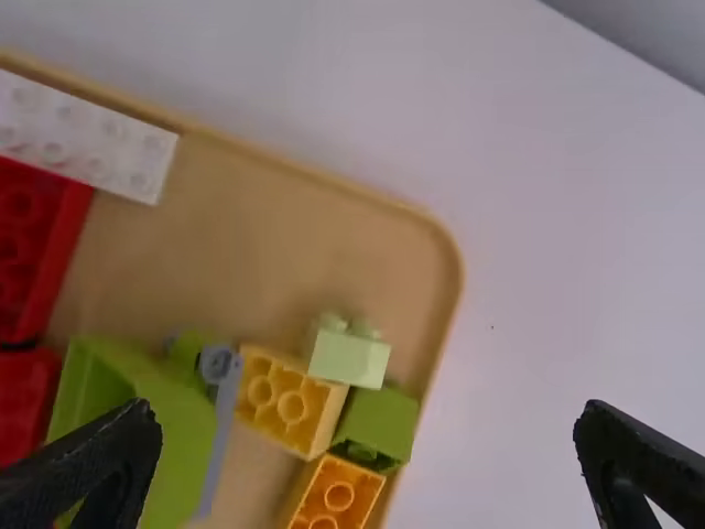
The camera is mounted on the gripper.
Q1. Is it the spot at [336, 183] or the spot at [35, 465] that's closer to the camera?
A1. The spot at [35, 465]

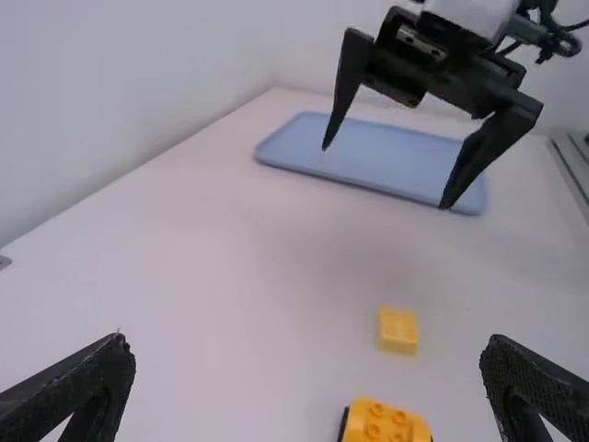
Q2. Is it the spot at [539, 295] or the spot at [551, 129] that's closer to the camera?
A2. The spot at [539, 295]

